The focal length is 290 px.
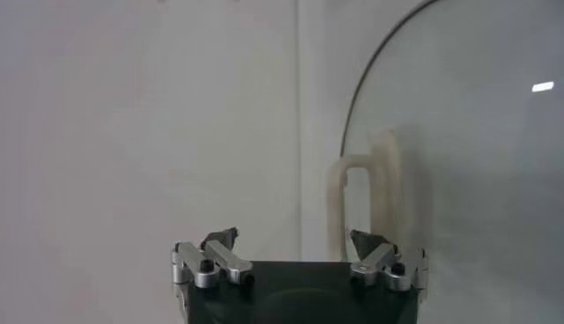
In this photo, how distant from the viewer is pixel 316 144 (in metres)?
0.440

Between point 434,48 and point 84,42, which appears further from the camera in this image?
point 84,42

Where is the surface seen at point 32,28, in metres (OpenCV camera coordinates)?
(-0.406, -0.217, 0.464)

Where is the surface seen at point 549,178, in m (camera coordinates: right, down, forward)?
(0.123, 0.007, 0.132)

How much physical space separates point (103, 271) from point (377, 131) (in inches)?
20.20

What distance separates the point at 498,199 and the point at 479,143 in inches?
1.30

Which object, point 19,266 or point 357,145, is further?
point 19,266

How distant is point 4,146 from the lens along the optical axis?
18.44 inches

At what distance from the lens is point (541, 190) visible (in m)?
0.136

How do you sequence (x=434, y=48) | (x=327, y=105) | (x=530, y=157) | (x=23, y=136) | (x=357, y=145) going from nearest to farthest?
(x=530, y=157) < (x=434, y=48) < (x=357, y=145) < (x=327, y=105) < (x=23, y=136)

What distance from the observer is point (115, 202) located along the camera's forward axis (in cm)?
49.9

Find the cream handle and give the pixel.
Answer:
(363,206)

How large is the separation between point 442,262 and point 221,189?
39.6cm

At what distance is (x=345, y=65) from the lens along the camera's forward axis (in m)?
0.332

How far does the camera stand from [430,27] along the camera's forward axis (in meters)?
0.198

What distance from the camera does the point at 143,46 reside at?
491mm

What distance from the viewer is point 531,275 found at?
0.465 ft

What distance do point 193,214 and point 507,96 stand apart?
48.1 centimetres
